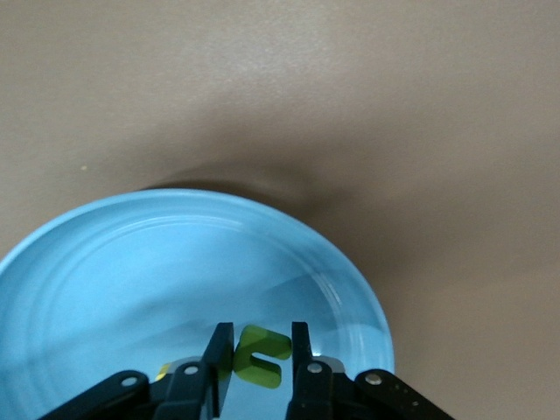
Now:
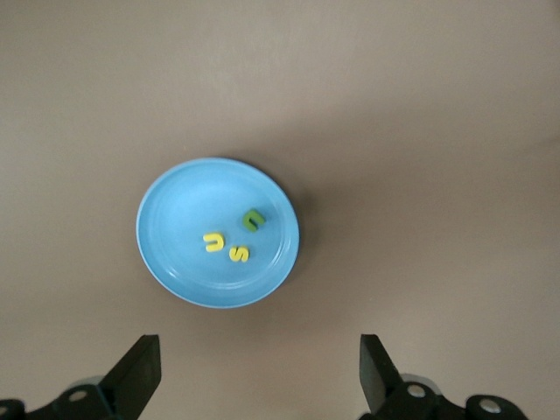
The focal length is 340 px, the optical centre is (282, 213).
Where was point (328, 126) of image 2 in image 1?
[451, 80]
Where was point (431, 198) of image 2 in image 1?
out of view
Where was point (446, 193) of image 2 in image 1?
out of view
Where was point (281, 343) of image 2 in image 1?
out of view
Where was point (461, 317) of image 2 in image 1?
out of view
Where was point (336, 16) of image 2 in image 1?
out of view
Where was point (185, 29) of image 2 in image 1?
out of view
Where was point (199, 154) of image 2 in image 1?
[124, 179]
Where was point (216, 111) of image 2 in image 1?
[154, 60]
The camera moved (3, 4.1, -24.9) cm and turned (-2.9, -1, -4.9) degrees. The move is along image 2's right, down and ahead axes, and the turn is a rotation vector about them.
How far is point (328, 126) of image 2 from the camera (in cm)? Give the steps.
Match in image 1: (451, 80)
Lens distortion: small
Without the rotation = (451, 80) rotated by (2.9, 1, 4.9) degrees = (474, 74)
Parallax in x = 474 - 328 = 146 px
Pixels from centre = 474 - 282 = 192 px
Depth = (focal length * move right - pixels from centre * move ahead) / parallax = (340 * 3 - 192 * (-24.9)) / 146 = (1020 - (-4780.8)) / 146 = 5800.8 / 146 = 39.7 cm
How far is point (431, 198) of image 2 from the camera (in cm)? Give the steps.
Match in image 1: out of view, so can't triangulate
Depth by eye: about 42.7 cm
